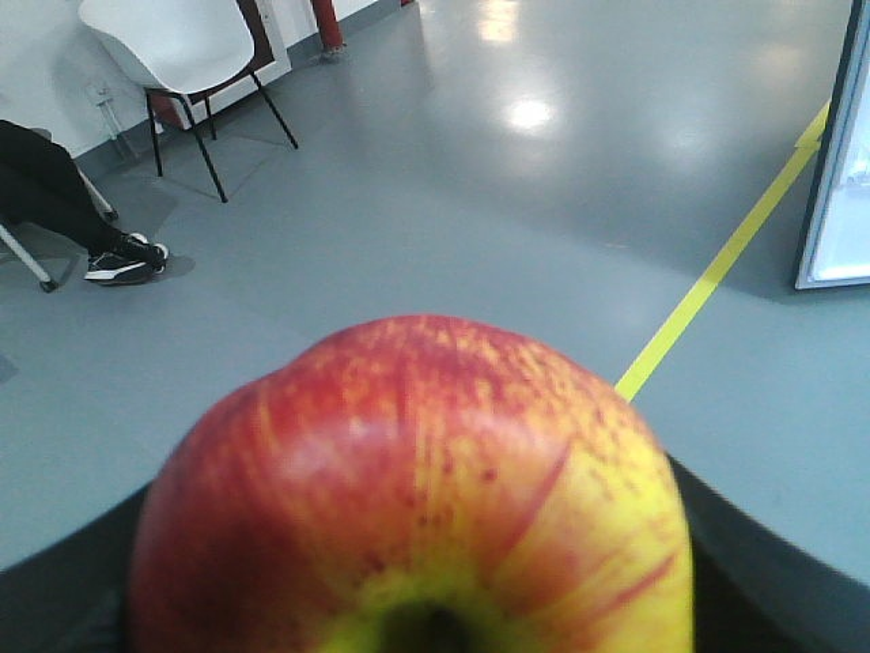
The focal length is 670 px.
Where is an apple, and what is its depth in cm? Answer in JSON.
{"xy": [430, 486], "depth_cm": 7.5}
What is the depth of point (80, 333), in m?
2.253
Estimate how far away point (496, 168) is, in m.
2.614
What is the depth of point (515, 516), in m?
0.075
